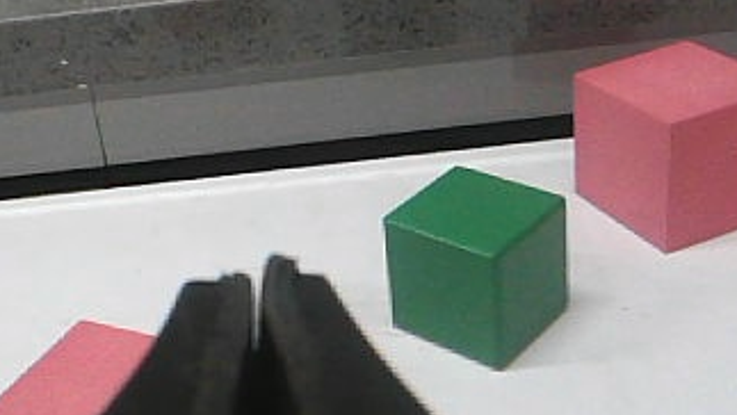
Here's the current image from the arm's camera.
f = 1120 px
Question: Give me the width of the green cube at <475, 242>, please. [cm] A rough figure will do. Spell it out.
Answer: Seven centimetres

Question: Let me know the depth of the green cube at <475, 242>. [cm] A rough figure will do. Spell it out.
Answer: Thirty-nine centimetres

